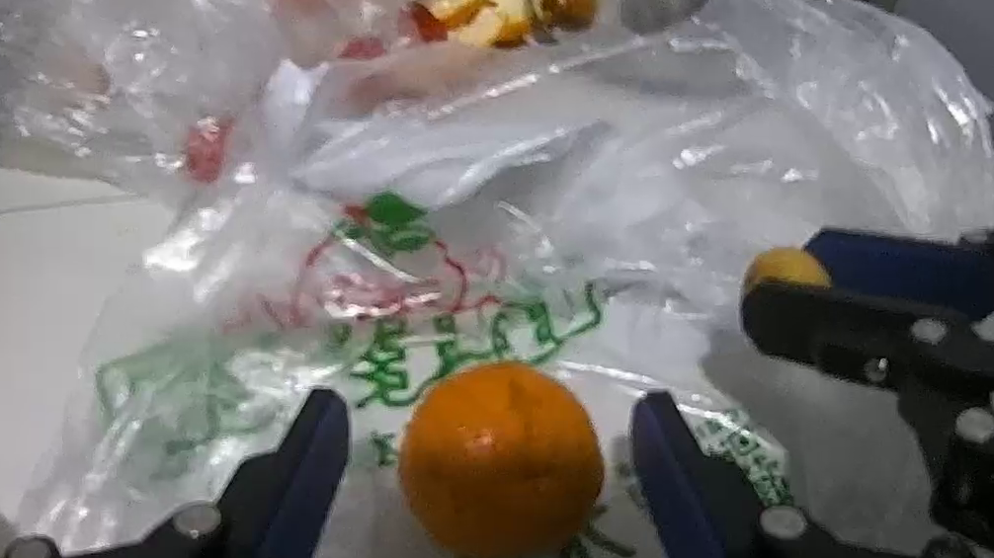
Query: Starting above the tangerine at (502, 463), does the gripper need to move right in the image to reach the small yellow fruit at (783, 263)?
Result: yes
Query: If the tangerine at (502, 463) and the small yellow fruit at (783, 263) were both pushed leftward across the camera's view, which of the tangerine at (502, 463) or the small yellow fruit at (783, 263) would be in the lead?
Result: the tangerine
